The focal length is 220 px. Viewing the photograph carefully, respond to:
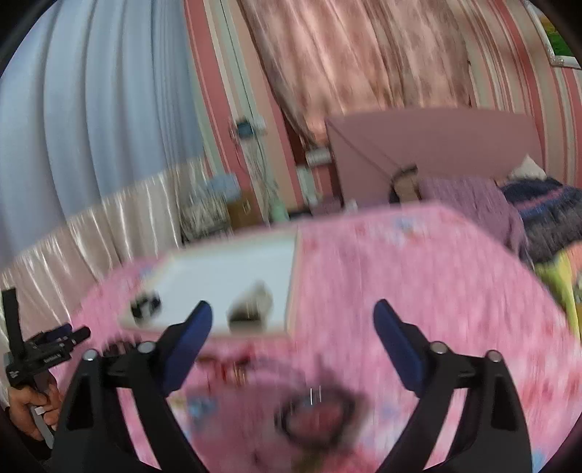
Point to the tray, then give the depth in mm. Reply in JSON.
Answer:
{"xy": [225, 269], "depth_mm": 418}

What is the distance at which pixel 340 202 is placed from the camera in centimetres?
123.8

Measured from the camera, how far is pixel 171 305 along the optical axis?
351mm

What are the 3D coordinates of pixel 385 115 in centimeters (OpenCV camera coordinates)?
(51.5, -68.4, 102.9)

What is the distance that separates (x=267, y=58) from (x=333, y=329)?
1280mm

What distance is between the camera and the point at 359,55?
0.895 meters

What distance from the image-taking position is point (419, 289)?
0.248 m

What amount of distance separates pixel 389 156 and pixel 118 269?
1.319 m

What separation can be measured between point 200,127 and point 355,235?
1.243 metres

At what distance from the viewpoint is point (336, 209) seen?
1.250m

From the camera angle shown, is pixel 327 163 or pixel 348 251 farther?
pixel 327 163

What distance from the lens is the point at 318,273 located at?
1.111 feet

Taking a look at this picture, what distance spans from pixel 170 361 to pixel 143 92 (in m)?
1.042

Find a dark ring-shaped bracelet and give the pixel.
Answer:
(316,414)

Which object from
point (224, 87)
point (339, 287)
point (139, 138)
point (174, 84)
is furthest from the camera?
point (224, 87)

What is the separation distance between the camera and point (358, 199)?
1178mm

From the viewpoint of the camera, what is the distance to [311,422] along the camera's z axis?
0.144 metres

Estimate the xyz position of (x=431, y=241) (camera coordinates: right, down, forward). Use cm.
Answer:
(23.5, 0.3, 32.8)

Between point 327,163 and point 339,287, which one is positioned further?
point 327,163
